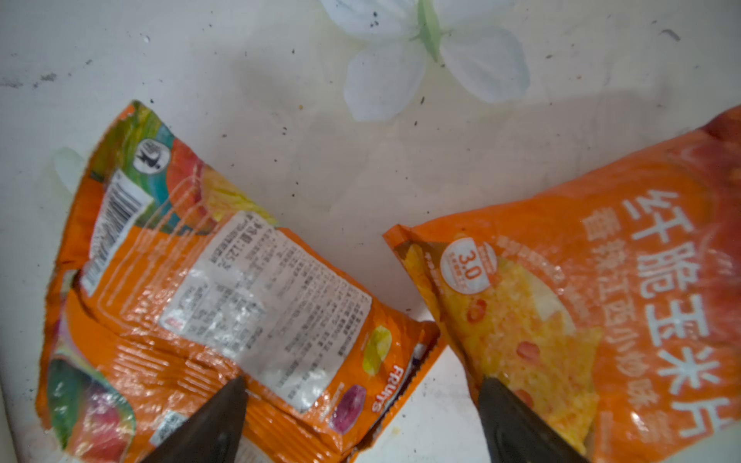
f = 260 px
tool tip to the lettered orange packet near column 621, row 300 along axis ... 12 mm
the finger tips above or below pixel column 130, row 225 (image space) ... Below
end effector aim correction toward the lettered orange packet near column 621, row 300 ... Right: 94 mm, up: 29 mm
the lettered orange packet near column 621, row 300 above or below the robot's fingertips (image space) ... Above
